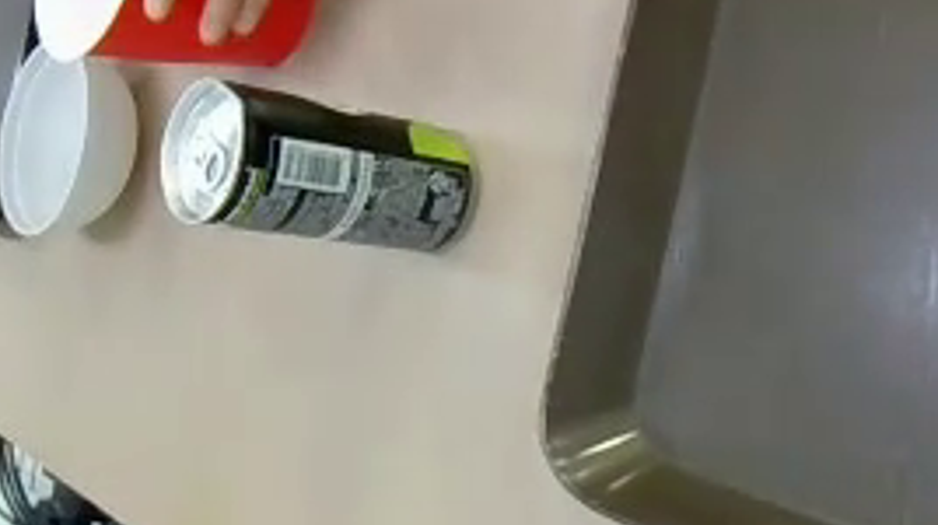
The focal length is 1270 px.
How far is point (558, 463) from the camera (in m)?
0.427
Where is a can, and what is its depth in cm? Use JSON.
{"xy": [253, 159], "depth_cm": 42.3}
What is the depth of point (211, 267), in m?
0.634
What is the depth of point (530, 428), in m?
0.476
